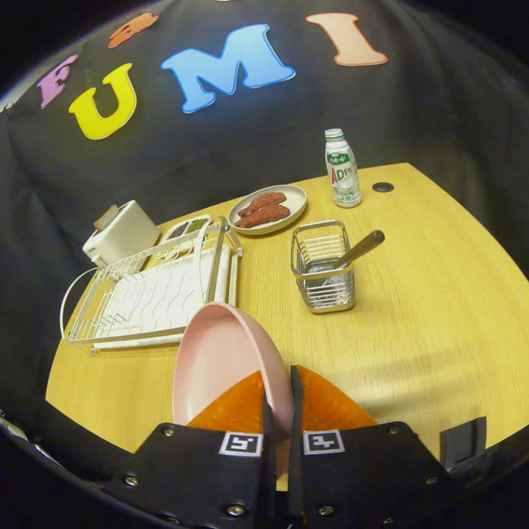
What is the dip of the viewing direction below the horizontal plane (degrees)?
39°
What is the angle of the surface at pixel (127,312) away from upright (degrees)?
86°
